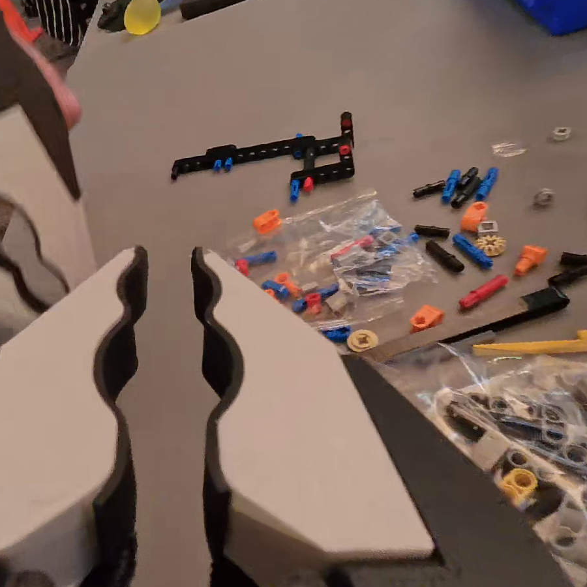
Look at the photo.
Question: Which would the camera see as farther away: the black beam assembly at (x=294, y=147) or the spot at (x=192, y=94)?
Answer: the spot at (x=192, y=94)

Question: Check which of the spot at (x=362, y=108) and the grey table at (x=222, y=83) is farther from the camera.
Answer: the grey table at (x=222, y=83)

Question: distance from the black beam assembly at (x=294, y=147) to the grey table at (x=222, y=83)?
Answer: 0.156 metres

